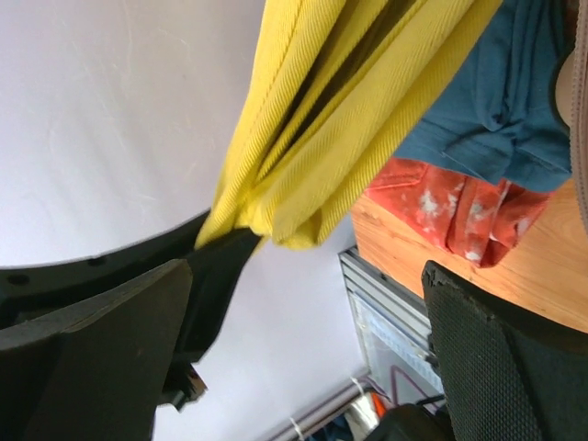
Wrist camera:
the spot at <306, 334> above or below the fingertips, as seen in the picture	Below.
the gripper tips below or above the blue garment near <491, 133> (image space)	Below.
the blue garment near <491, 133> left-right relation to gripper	Right.
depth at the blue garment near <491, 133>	24 centimeters.
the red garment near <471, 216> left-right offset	Right: 11 centimeters.
